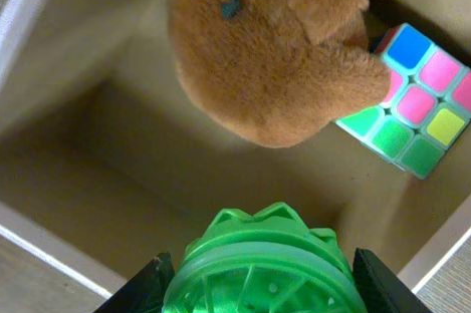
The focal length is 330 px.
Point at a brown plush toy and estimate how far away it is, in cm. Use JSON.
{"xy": [280, 72], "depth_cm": 13.8}
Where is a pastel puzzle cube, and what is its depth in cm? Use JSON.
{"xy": [410, 127], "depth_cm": 16.2}
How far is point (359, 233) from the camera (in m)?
0.202
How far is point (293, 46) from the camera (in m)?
0.133
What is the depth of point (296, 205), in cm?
23.0
